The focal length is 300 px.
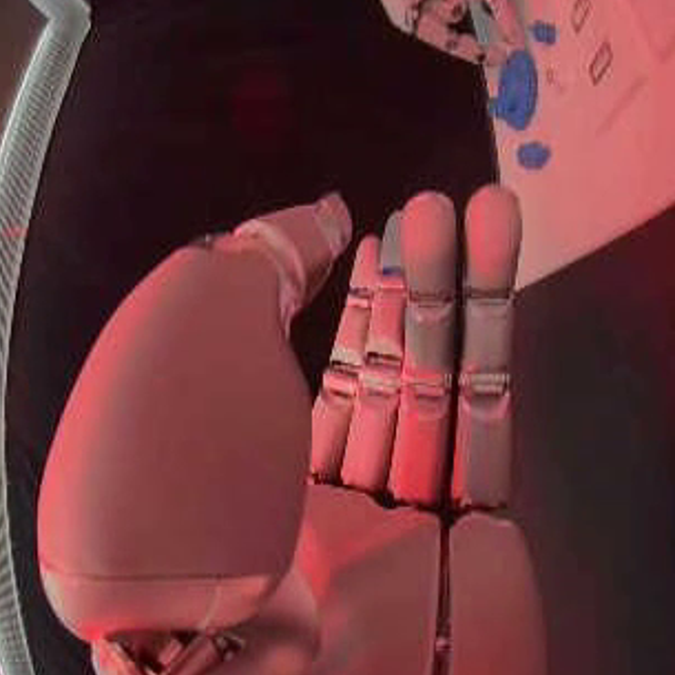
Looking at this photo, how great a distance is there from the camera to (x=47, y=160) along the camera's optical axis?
36.51 inches

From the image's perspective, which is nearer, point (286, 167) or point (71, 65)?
point (286, 167)

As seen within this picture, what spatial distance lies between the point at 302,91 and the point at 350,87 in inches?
5.42

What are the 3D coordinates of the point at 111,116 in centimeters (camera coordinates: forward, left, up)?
(84.3, 90.1, 72.6)

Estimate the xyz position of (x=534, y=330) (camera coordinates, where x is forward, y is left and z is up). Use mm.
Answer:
(253, -187, 1)

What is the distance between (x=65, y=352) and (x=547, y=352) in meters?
1.321

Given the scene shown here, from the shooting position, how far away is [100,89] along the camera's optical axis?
0.879 metres

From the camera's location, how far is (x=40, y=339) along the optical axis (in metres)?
0.840

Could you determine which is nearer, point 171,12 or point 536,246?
point 536,246

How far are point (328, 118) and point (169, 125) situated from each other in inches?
21.84

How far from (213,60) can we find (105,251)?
2.147 feet

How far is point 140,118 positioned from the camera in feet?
2.654

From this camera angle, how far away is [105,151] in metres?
0.835

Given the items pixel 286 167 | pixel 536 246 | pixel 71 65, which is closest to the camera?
pixel 536 246

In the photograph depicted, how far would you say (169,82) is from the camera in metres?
0.794

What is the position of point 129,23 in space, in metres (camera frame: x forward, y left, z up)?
(0.883, 0.971, 1.245)

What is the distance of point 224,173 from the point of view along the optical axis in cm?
73.8

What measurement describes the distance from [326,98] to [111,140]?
86.5cm

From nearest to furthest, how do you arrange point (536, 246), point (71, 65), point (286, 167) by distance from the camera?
1. point (536, 246)
2. point (286, 167)
3. point (71, 65)

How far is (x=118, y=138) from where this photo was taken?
0.824 meters

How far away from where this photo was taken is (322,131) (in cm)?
69.6

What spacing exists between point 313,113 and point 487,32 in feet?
1.718

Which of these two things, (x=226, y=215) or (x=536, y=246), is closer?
(x=536, y=246)
